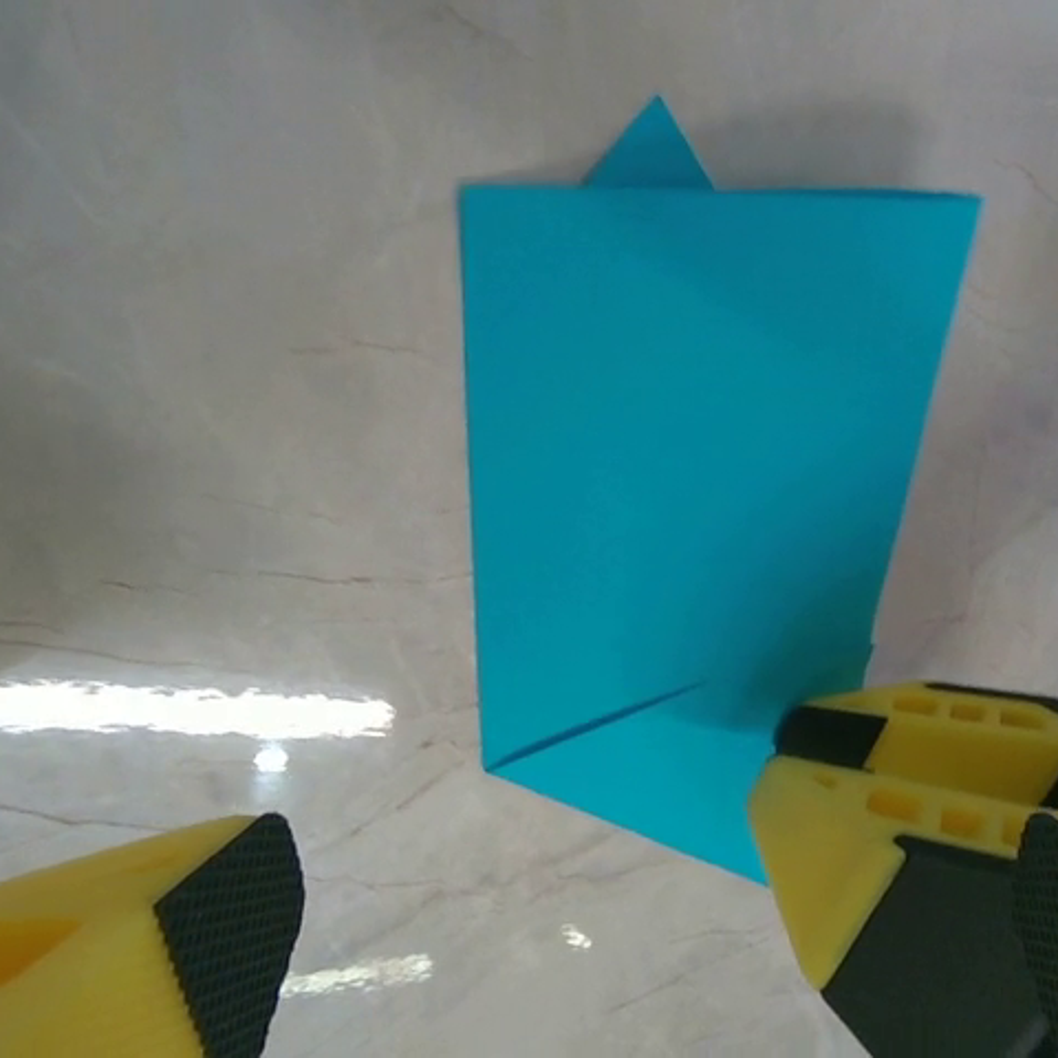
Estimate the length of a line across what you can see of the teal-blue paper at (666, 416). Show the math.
Actual span ≈ 11.9 cm
Edge pixels: (572, 803), (722, 193)
Span in pixels = √((722 - 572)² + (803 - 193)²) = 628 px
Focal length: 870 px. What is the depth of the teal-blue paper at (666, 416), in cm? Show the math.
Depth = focal length · actual span / span in pixels = 870 · 11.9 / 628 = 16.5 cm
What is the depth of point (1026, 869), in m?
0.091
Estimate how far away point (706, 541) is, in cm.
17.0
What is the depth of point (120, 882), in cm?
7.3
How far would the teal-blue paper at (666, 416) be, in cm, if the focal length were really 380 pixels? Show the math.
Depth = focal length · actual span / span in pixels = 380 · 11.9 / 628 = 7.2 cm
